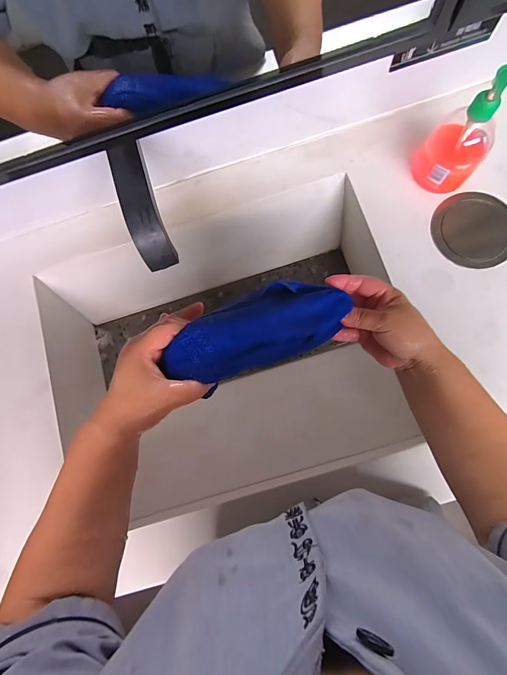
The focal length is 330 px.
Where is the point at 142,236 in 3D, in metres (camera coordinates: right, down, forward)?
(-0.133, -0.122, 0.395)

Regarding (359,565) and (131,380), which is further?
(131,380)

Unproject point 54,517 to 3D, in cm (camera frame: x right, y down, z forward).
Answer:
(-16.5, 15.0, 27.4)

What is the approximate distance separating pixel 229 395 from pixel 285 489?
196 millimetres

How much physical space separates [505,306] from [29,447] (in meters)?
0.74

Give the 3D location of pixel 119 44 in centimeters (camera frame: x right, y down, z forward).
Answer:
(-19.5, -42.6, 47.9)

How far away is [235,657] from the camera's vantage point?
0.18 m

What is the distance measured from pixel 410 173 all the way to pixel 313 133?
0.17 m

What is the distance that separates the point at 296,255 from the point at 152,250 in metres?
0.36

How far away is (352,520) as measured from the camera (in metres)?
0.26

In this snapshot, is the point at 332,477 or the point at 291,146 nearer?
the point at 332,477

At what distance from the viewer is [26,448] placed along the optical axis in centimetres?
49.8

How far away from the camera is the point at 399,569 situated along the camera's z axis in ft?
0.68

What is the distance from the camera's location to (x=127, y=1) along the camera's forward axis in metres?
0.40

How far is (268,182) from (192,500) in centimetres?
52.3

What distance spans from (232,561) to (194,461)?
0.30 m

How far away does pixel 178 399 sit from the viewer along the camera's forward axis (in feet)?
0.93

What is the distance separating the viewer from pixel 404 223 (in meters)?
0.53

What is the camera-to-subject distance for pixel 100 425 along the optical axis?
282mm

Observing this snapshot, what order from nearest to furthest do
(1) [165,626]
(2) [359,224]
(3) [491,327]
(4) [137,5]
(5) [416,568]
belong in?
1. (5) [416,568]
2. (1) [165,626]
3. (4) [137,5]
4. (3) [491,327]
5. (2) [359,224]

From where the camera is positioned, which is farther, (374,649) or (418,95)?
(418,95)

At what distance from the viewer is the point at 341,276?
35.8 centimetres

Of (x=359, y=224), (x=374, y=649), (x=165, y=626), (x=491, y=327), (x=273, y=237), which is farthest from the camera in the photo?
(x=273, y=237)
